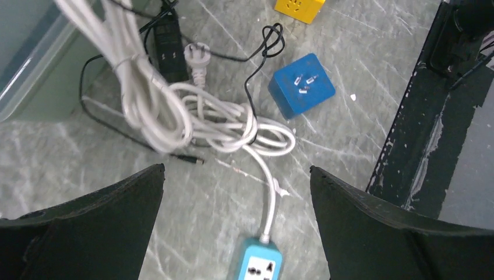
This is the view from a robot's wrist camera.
Question: If the gripper's lateral error is its position minus the white plug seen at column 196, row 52's, with leftward positive in the camera view, is that error positive or negative?
A. negative B. positive
Answer: A.

Question: Which way, left or right, would I slide the gripper in a photo edit to move it away from the white plug?
A. right B. left
Answer: A.

Question: Would the horizontal pixel coordinate of the centre be larger than that of the black adapter?
A. no B. yes
Answer: B.

Question: Suppose the photo fades out column by column, beginning on the left. Is the black adapter gone before the middle of the picture?
A. yes B. no
Answer: A.

